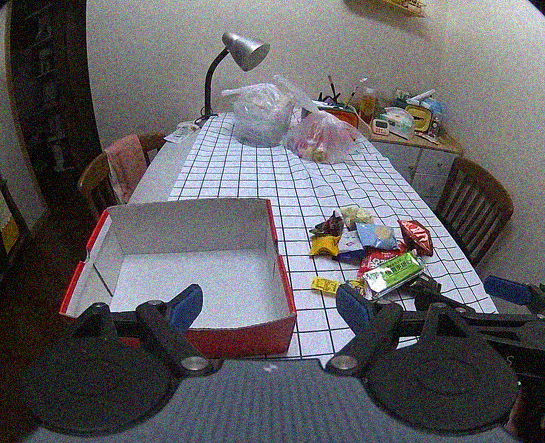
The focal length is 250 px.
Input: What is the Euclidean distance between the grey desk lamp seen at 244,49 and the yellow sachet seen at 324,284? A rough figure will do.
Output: 79 centimetres
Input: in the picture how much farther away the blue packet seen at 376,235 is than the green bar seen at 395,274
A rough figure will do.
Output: 6 centimetres
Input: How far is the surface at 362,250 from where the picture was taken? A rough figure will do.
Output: 42 centimetres
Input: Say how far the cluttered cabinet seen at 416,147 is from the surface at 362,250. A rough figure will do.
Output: 83 centimetres
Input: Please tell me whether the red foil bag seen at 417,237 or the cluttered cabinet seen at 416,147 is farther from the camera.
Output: The cluttered cabinet
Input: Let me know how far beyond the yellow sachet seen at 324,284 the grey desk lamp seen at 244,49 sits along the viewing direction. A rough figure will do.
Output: 32 centimetres
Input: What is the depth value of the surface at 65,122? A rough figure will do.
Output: 186 centimetres
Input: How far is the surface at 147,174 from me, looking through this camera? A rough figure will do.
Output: 67 centimetres
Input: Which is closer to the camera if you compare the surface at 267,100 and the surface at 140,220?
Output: The surface at 140,220
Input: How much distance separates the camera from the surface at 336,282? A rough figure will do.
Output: 40 centimetres
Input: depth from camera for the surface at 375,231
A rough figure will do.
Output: 44 centimetres
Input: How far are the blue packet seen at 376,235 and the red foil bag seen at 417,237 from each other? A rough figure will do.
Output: 9 centimetres
